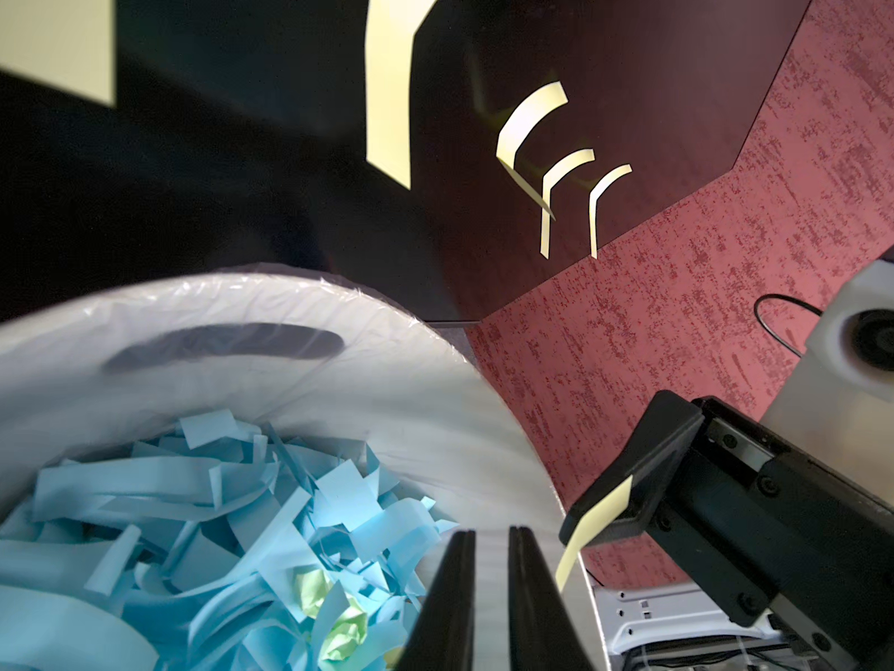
Which of the yellow strip located at (621, 171) or the curled pale yellow sticky note located at (580, 157) is nearest the gripper's fingertips? Answer in a sentence.
Answer:
It's the curled pale yellow sticky note.
